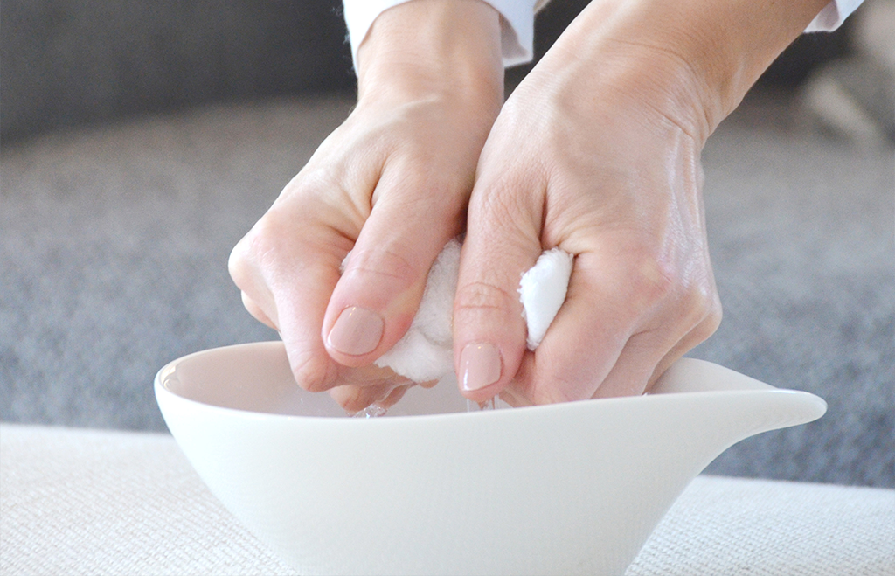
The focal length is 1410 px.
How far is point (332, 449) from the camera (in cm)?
30.5
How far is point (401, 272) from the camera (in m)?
0.369
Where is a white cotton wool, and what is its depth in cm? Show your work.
Pixel: (440, 310)
Opposite edges: (375, 362), (570, 267)
Span in pixels = √((570 - 375)² + (362 - 267)²) = 217 px
Real span ≈ 5.8 cm
Distance = focal length · real span / span in pixels = 1410 · 5.8 / 217 = 37.7 cm
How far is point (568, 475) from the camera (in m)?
0.311
